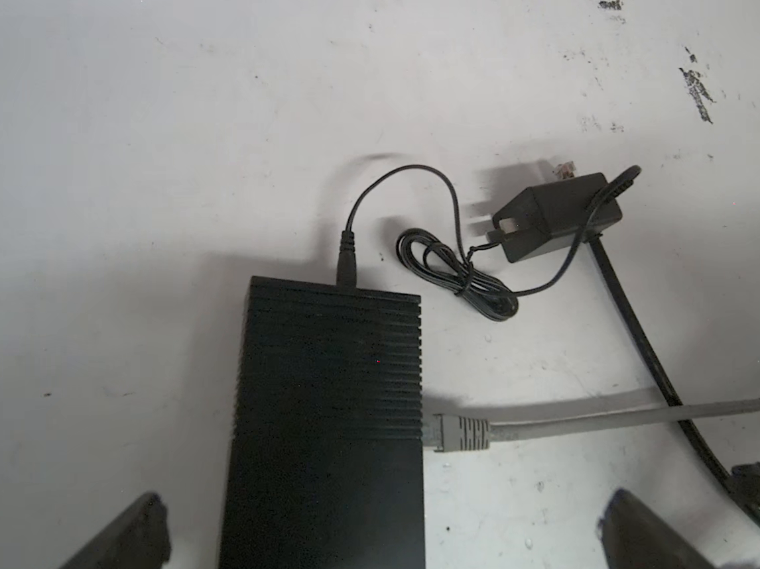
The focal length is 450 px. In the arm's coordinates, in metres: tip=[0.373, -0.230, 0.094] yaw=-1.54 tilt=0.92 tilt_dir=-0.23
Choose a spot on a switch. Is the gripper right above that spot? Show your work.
Switch: at (327, 453)
Going straight down, the gripper lands at: (319, 498)
Error right in the picture ≈ 0.001 m
Error up in the picture ≈ 0.013 m
Picture right, in the arm's axes = (cos(yaw), sin(yaw)) = (cos(-1.54), sin(-1.54)) = (0.031, -1.000)
Picture up, in the arm's axes = (-sin(yaw), cos(yaw)) = (1.000, 0.031)
Move = error right · picture right + error up · picture up = 0.001 · (0.031, -1.000) + 0.013 · (1.000, 0.031) = (0.013, -0.001) m
New position = tip + move = (0.373, -0.230) + (0.013, -0.001) = (0.386, -0.231) m
Length of the move = √(0.013² + (-0.001)²) = 0.013 m
Lined up (within 0.02 m)? 0.013 < 0.02, so yes
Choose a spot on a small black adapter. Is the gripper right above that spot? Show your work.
Small black adapter: at (558, 216)
Going straight down, the gripper lands at: (319, 498)
Error right in the picture ≈ 0.102 m
Error up in the picture ≈ 0.106 m
Picture right, in the arm's axes = (cos(yaw), sin(yaw)) = (cos(-1.54), sin(-1.54)) = (0.031, -1.000)
Picture up, in the arm's axes = (-sin(yaw), cos(yaw)) = (1.000, 0.031)
Move = error right · picture right + error up · picture up = 0.102 · (0.031, -1.000) + 0.106 · (1.000, 0.031) = (0.109, -0.099) m
New position = tip + move = (0.373, -0.230) + (0.109, -0.099) = (0.482, -0.329) m
Length of the move = √(0.109² + (-0.099)²) = 0.147 m
Lined up (within 0.02 m)? 0.147 ≥ 0.02, so no
